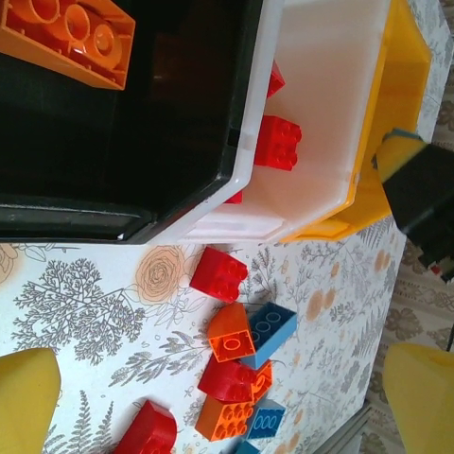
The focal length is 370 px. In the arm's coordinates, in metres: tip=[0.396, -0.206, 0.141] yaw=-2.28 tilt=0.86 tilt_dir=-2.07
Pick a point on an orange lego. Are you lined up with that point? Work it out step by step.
Orange lego: at (228, 331)
Where the gripper would land if lowered straight down: (22, 253)
Gap right in the picture ≈ 0.129 m
Gap up in the picture ≈ -0.098 m
Picture right, in the arm's axes = (cos(yaw), sin(yaw)) = (cos(-2.28), sin(-2.28)) = (-0.651, -0.759)
Picture up, in the arm's axes = (-sin(yaw), cos(yaw)) = (0.759, -0.651)
Move = gap right × picture right + gap up × picture up = 0.129 × (-0.651, -0.759) + (-0.098) × (0.759, -0.651) = (-0.158, -0.034) m
New position = tip + move = (0.396, -0.206) + (-0.158, -0.034) = (0.238, -0.240) m
Distance to move = √((-0.158)² + (-0.034)²) = 0.162 m
Lined up (within 0.02 m)? 0.162 ≥ 0.02, so no
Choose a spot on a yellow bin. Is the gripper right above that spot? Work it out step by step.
Yellow bin: at (405, 56)
Where the gripper would land if lowered straight down: (22, 253)
Gap right in the picture ≈ 0.288 m
Gap up in the picture ≈ 0.104 m
Picture right, in the arm's axes = (cos(yaw), sin(yaw)) = (cos(-2.28), sin(-2.28)) = (-0.651, -0.759)
Picture up, in the arm's axes = (-sin(yaw), cos(yaw)) = (0.759, -0.651)
Move = gap right × picture right + gap up × picture up = 0.288 × (-0.651, -0.759) + 0.104 × (0.759, -0.651) = (-0.109, -0.286) m
New position = tip + move = (0.396, -0.206) + (-0.109, -0.286) = (0.287, -0.492) m
Distance to move = √((-0.109)² + (-0.286)²) = 0.306 m
Lined up (within 0.02 m)? 0.306 ≥ 0.02, so no
